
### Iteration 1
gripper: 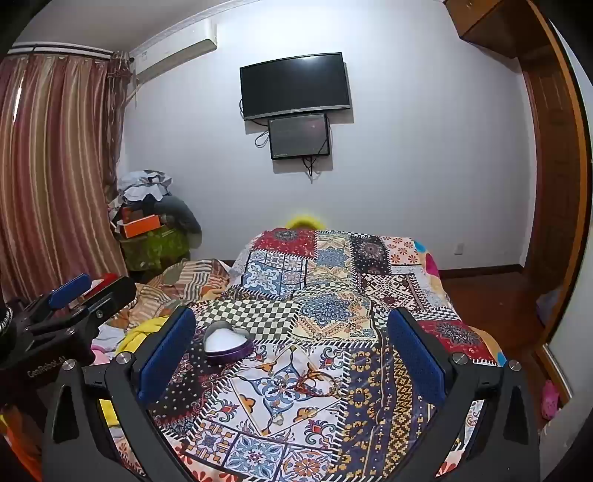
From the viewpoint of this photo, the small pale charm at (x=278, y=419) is 0.9 feet away.
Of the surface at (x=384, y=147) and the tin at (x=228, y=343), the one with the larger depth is the surface at (x=384, y=147).

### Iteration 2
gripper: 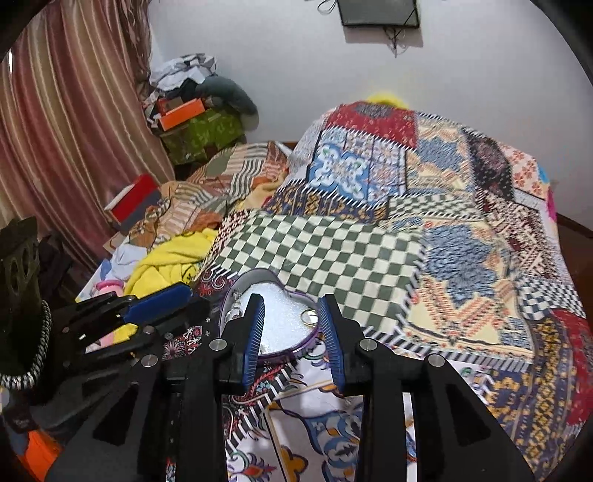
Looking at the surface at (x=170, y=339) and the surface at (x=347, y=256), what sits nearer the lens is the surface at (x=170, y=339).
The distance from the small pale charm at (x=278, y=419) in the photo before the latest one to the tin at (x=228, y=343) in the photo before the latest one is 0.6 feet.

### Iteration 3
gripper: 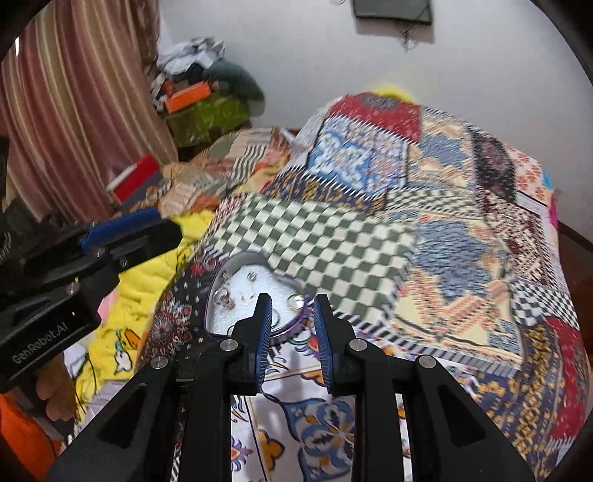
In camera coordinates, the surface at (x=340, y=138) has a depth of 1.5 feet.
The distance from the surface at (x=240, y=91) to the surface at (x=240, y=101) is 0.3 feet.
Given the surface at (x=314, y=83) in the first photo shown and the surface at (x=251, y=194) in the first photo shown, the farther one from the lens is the surface at (x=251, y=194) in the first photo shown.
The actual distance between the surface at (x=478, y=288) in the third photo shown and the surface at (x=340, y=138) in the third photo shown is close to 1.3 feet.
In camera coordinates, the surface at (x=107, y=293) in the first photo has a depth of 0.3 feet.
